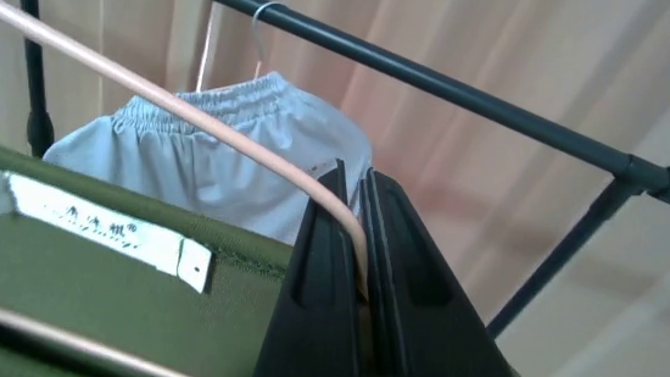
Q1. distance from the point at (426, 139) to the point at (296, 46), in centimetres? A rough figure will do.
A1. 29 cm.

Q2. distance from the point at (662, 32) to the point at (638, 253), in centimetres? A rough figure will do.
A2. 38 cm.

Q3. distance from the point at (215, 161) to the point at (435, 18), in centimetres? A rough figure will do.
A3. 41 cm.

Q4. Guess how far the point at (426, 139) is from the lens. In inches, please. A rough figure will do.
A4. 29 in.

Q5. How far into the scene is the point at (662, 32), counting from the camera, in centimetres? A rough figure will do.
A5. 56 cm.

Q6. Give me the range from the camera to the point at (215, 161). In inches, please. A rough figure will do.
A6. 18 in.

